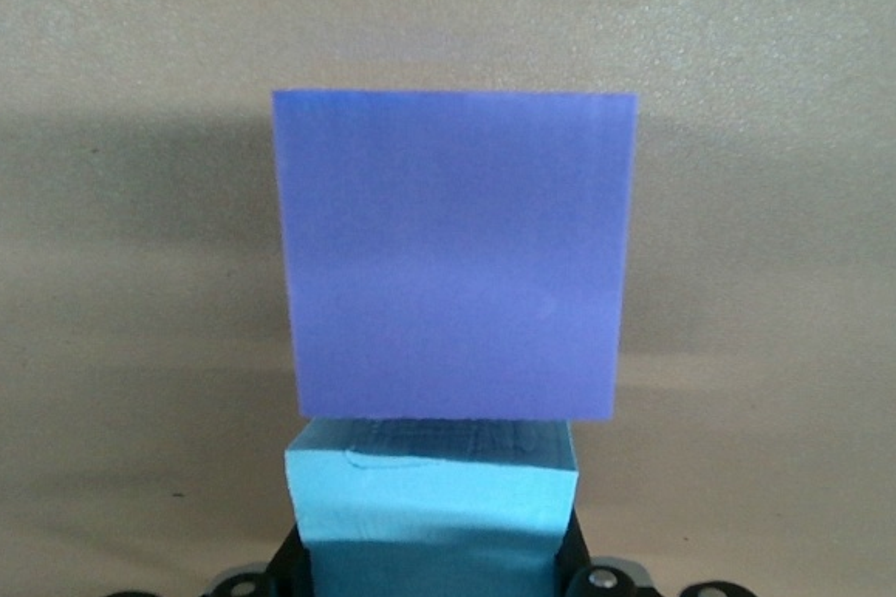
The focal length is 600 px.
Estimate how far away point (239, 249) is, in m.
0.162
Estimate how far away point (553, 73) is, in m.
0.148
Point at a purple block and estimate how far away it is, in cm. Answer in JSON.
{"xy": [454, 221], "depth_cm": 9.6}
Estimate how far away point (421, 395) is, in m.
0.107
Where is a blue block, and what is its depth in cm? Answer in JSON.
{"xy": [434, 521], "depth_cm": 12.8}
